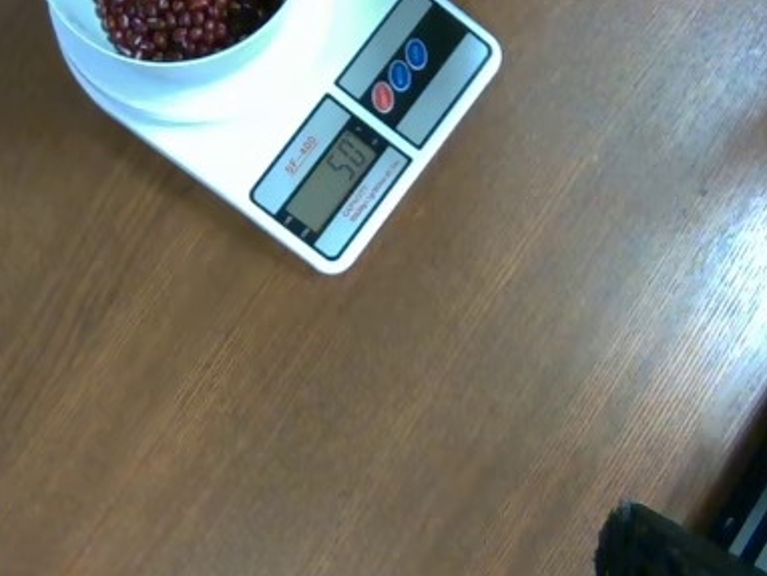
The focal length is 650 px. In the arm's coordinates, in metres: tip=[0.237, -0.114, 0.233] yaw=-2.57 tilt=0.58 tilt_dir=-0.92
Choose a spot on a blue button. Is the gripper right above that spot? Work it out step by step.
Blue button: pixel (398, 73)
Where the gripper would land: (324, 424)
Gap right in the image ≈ 0.038 m
Gap up in the image ≈ 0.180 m
Image right, in the arm's axes = (cos(yaw), sin(yaw)) = (cos(-2.57), sin(-2.57)) = (-0.841, -0.541)
Image up, in the arm's axes = (-sin(yaw), cos(yaw)) = (0.541, -0.841)
Move = gap right × image right + gap up × image up = 0.038 × (-0.841, -0.541) + 0.180 × (0.541, -0.841) = (0.065, -0.172) m
Target = tip + move = (0.237, -0.114) + (0.065, -0.172) = (0.302, -0.286) m
Distance to move = √(0.065² + (-0.172)²) = 0.184 m
Lined up (within 0.02 m)? 0.184 ≥ 0.02, so no
